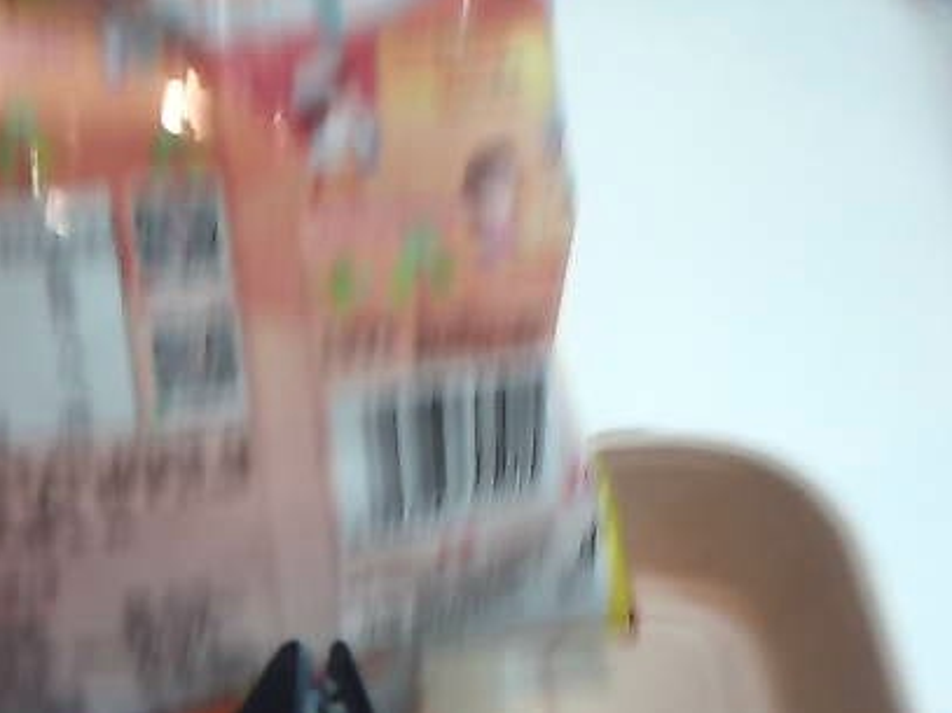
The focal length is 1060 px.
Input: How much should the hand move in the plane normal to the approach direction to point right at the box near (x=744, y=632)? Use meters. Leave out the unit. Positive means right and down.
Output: [+0.097, +0.154]
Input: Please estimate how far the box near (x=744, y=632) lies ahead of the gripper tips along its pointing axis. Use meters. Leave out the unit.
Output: 0.132
